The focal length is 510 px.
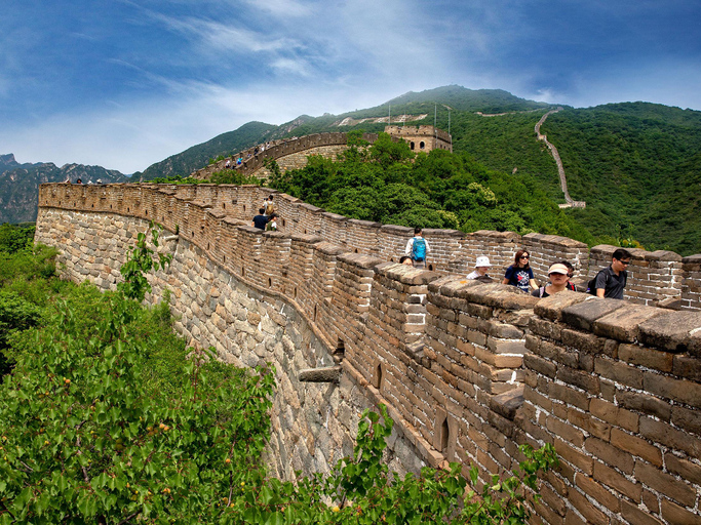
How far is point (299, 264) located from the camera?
7.84 m

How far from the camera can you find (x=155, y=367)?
34.7 feet

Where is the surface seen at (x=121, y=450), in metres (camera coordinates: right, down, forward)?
(-1.86, 1.53, 4.12)

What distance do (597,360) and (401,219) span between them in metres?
18.1

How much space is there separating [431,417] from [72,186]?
20011 mm

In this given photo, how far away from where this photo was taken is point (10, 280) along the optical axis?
1816cm

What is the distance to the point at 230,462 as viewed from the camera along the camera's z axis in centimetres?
407

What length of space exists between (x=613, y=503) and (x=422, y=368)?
1.89 m

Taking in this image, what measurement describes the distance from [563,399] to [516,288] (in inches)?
36.3

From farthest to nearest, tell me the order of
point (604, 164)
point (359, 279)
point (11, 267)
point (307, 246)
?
point (604, 164), point (11, 267), point (307, 246), point (359, 279)

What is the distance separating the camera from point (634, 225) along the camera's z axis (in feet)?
162

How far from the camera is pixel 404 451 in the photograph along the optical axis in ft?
13.2

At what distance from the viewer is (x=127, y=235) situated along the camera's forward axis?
17.1 meters

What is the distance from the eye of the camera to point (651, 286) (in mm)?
6740

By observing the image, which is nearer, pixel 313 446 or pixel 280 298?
pixel 313 446

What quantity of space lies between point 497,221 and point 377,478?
20.1m

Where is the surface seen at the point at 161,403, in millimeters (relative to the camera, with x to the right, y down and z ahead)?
(-1684, 1258, 4528)

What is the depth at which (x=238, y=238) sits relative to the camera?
1023 cm

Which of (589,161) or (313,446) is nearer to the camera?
(313,446)

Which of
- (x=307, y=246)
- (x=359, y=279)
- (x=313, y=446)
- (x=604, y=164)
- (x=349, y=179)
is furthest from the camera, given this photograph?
(x=604, y=164)

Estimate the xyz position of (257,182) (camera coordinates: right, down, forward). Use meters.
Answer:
(-4.78, -4.12, 26.01)

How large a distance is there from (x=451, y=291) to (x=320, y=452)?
11.2 ft

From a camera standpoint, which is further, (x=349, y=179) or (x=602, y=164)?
(x=602, y=164)
